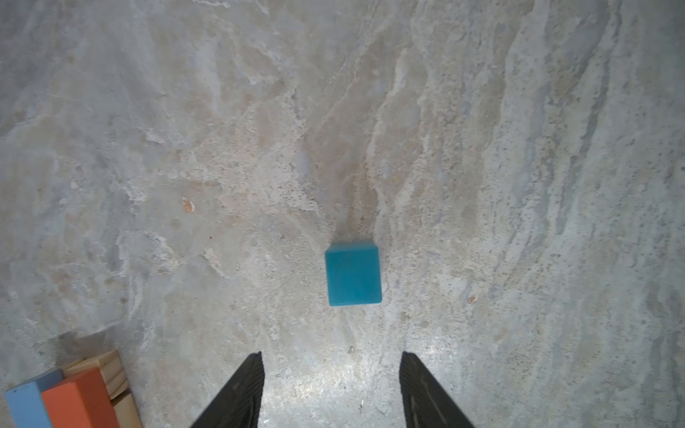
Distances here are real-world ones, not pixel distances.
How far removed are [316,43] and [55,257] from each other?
0.25m

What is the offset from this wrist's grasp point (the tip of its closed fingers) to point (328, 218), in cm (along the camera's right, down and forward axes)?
(0.0, -5.8, 6.8)

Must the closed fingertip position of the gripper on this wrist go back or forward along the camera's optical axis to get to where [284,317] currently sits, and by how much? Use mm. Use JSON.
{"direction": "forward", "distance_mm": 76}

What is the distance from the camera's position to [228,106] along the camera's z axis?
0.539 feet

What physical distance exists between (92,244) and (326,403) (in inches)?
8.20

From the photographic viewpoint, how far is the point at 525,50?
0.14 m

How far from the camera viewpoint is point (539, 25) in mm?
140

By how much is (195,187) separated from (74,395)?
151 millimetres

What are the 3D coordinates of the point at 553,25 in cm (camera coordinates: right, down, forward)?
(12.9, -11.1, 13.9)

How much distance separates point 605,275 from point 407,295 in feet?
0.38

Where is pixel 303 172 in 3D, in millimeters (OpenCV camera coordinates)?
(-18, -36, 162)

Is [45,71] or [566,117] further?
[45,71]

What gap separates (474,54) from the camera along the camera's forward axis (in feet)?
0.48

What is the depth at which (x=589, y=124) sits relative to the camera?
0.14m

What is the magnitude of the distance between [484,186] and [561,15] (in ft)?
0.32

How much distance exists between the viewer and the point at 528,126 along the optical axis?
14.4 cm

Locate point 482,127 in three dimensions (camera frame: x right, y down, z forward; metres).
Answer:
(0.093, -0.059, 0.147)

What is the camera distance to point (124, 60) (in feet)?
0.56

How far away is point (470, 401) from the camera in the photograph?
0.16 m

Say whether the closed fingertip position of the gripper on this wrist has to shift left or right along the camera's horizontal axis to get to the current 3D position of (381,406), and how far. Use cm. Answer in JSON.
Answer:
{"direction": "right", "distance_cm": 3.6}

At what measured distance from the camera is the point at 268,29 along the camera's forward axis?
15.8 cm

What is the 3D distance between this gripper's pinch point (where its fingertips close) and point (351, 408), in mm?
101

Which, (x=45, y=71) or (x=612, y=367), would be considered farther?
(x=45, y=71)

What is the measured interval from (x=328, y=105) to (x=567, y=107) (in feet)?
0.47
